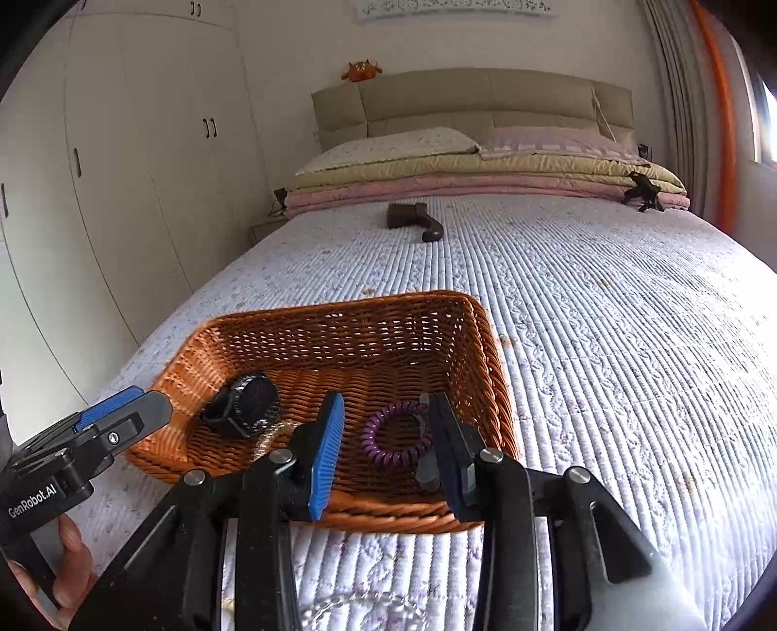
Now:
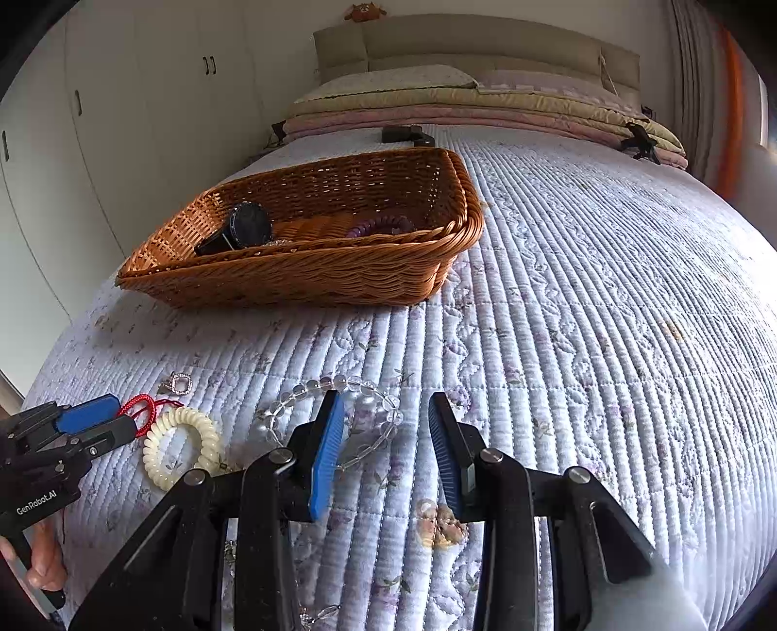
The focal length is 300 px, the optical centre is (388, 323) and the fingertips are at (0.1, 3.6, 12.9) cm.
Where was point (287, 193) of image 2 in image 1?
[293, 341]
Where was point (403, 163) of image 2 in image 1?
[420, 312]
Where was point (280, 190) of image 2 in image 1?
[285, 337]
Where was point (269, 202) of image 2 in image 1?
[273, 349]
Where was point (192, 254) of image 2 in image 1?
[197, 406]
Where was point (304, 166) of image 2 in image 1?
[309, 310]
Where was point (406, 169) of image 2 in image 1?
[424, 318]
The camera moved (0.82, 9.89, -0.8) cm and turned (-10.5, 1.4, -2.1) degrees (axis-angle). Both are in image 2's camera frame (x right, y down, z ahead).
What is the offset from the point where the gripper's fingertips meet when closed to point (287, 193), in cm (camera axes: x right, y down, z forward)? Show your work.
Match in image 1: (293, 341)
Lens distortion: too large to triangulate
Depth by eye: about 28.5 cm
Right of the camera: about -10.7 cm
Down from the camera: about -13.8 cm
From the fingertips = (right, down, depth) - fingertips = (-10.7, -13.8, 28.5) - (0.1, 3.6, 12.9) = (-10.8, -17.4, 15.6) cm
If I closed now, would that point be between the fingertips? no
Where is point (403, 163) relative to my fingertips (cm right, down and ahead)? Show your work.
Match in image 1: (420, 312)
Lens distortion: too large to triangulate
Depth by eye: about 25.8 cm
Right of the camera: about 1.5 cm
Down from the camera: about -15.3 cm
From the fingertips = (right, down, depth) - fingertips = (1.5, -15.3, 25.8) - (0.1, 3.6, 12.9) = (1.4, -18.9, 12.9) cm
If I closed now, would that point be between the fingertips? no
